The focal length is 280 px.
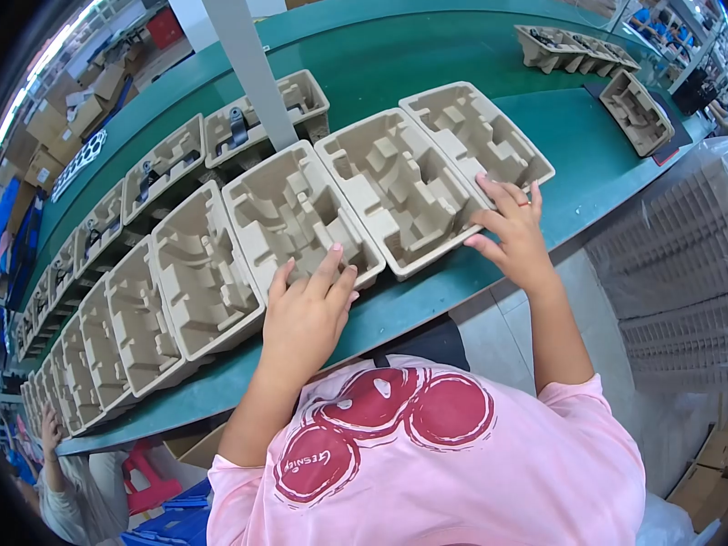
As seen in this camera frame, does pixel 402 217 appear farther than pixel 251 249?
Yes

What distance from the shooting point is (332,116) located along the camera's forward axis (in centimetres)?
68.0

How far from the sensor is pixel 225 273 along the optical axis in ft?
1.161

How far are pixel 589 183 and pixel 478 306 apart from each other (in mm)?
765

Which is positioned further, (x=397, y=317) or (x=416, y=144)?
(x=397, y=317)

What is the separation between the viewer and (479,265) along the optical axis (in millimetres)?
413

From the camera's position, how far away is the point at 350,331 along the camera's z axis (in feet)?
1.314

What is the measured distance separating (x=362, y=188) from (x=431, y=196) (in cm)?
9.3

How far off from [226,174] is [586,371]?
72.7 cm

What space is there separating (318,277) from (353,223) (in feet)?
0.279

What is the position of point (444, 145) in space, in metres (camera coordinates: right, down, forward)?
(0.106, -0.175, 0.340)

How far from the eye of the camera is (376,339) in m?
0.391

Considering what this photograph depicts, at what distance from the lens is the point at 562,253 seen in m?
1.106

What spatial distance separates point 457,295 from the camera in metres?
0.402

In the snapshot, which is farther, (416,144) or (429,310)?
(429,310)

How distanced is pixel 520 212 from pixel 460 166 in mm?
100

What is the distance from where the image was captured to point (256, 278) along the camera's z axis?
31.5cm

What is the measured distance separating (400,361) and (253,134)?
0.466 meters

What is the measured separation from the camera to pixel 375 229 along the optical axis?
317mm

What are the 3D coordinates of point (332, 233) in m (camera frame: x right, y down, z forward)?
(-0.041, -0.051, 0.359)

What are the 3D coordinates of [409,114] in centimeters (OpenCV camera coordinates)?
(6.3, -23.3, 35.9)
